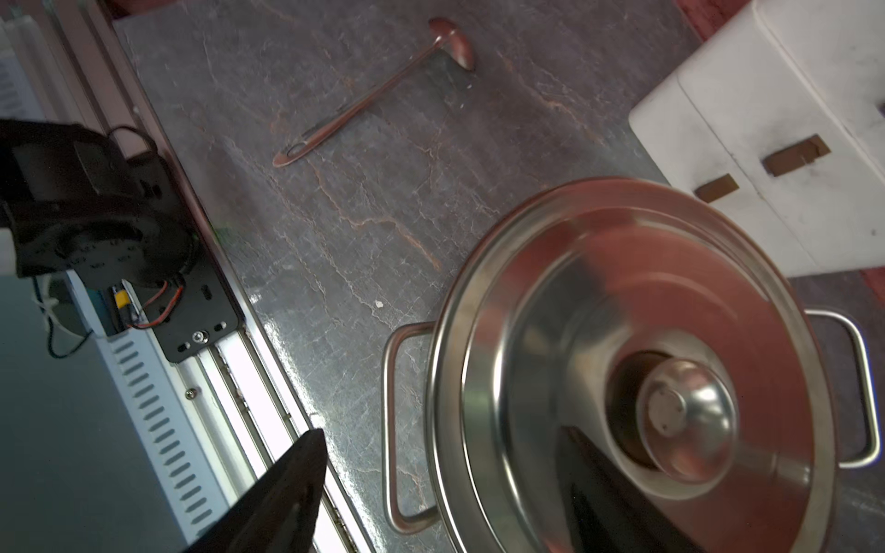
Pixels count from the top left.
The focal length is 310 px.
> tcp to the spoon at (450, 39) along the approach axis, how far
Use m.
0.377 m forward.
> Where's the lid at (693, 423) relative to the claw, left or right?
From what I can see, right.
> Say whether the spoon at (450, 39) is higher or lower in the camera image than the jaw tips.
The spoon at (450, 39) is higher in the camera image.
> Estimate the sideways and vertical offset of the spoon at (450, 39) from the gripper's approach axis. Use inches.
You'd move 0.5 in right and 6.0 in up.
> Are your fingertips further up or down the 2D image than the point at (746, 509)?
The fingertips are further up in the 2D image.
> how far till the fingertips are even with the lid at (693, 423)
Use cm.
Something like 5.0 cm.
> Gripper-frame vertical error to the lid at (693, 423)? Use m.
The gripper should go 0.051 m down.
